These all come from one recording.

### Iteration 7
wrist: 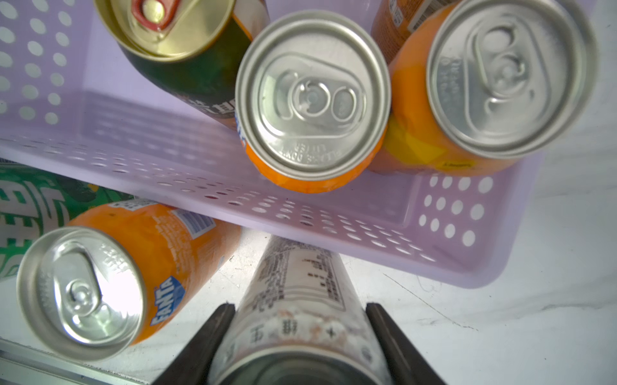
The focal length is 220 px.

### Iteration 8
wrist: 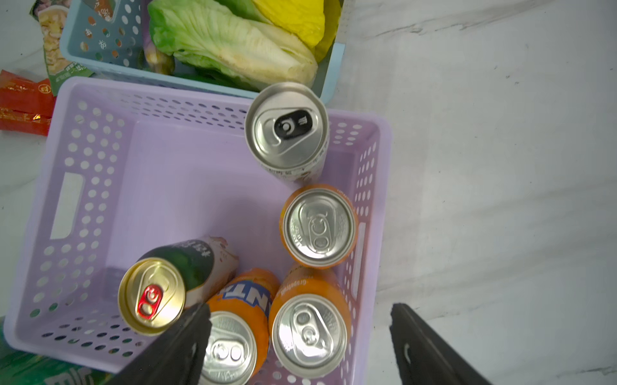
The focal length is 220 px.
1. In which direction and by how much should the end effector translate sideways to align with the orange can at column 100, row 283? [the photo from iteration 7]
8.4 centimeters to the left.
